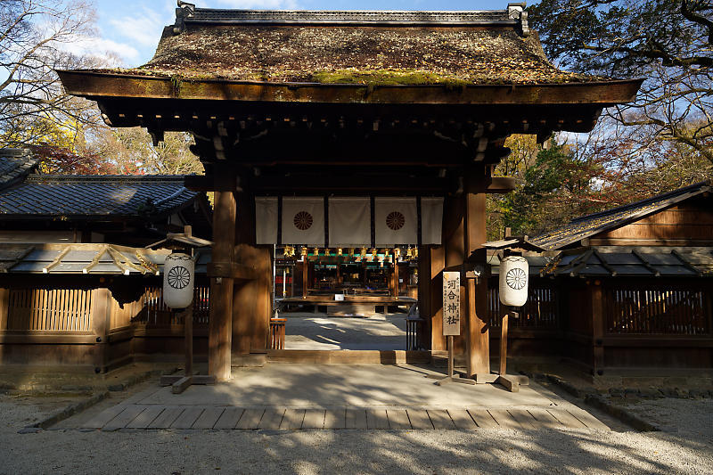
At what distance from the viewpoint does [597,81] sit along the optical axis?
216 inches

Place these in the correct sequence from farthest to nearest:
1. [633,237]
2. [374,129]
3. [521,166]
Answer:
[521,166]
[633,237]
[374,129]

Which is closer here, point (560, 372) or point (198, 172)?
point (560, 372)

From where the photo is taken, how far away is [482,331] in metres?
6.55

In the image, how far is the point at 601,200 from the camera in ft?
51.1

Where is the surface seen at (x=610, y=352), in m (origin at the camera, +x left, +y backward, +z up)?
(-4.31, -6.84, -1.95)

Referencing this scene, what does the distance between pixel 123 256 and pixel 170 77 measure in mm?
3536

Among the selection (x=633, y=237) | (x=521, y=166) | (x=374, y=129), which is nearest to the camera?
(x=374, y=129)

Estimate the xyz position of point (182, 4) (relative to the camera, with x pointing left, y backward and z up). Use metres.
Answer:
(3.67, -8.51, 4.90)

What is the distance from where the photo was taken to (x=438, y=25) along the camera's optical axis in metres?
8.43

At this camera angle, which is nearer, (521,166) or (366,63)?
(366,63)

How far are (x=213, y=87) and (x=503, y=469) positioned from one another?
5.65 metres

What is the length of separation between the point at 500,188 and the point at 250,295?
5.09m

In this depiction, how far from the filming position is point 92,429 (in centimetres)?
469

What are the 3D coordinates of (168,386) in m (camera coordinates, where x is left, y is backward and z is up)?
(2.91, -6.27, -2.31)

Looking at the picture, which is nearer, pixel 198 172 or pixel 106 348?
pixel 106 348

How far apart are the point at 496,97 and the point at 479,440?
171 inches

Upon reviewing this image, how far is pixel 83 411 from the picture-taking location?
5496 mm

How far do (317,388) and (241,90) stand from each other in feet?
14.7

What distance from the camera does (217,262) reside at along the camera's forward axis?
252 inches

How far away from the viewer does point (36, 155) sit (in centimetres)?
1458

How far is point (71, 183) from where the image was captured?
11.8m

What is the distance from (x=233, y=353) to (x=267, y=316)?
93 cm
